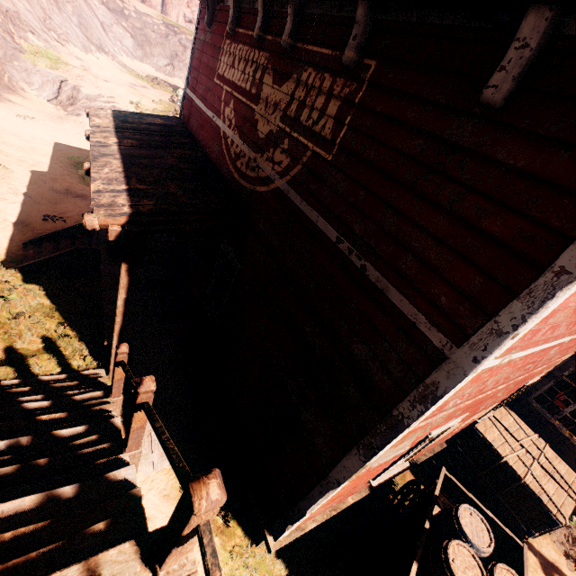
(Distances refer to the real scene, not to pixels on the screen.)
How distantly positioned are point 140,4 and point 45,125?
33291 millimetres

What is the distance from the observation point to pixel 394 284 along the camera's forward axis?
2672 millimetres

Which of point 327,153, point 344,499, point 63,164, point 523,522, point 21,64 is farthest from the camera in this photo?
point 21,64

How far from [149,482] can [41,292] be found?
5178 mm

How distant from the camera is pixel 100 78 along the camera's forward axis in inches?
765

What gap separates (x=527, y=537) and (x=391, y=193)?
26.2 ft

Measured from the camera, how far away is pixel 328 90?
3459mm

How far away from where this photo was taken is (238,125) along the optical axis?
5484 mm

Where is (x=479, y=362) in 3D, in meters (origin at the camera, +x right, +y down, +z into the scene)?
(1.38, 0.54, 2.08)

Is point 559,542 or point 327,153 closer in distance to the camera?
point 327,153

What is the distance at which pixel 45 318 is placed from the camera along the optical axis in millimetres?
6531

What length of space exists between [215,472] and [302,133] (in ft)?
12.8

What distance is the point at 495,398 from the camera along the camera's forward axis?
16.8 ft

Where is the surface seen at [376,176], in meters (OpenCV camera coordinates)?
(0.88, -1.11, 2.87)

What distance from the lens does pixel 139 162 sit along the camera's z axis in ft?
18.6

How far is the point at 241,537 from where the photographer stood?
4887mm

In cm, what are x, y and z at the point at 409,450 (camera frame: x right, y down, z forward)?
(176, 236, 419)

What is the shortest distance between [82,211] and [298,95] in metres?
9.81

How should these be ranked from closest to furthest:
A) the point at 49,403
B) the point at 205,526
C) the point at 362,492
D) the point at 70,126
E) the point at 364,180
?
the point at 205,526, the point at 364,180, the point at 49,403, the point at 362,492, the point at 70,126

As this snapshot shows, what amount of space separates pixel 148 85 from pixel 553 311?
31414 millimetres

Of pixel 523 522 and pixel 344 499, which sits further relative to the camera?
pixel 523 522

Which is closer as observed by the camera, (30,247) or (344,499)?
(344,499)

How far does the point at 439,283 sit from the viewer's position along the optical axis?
2346 millimetres
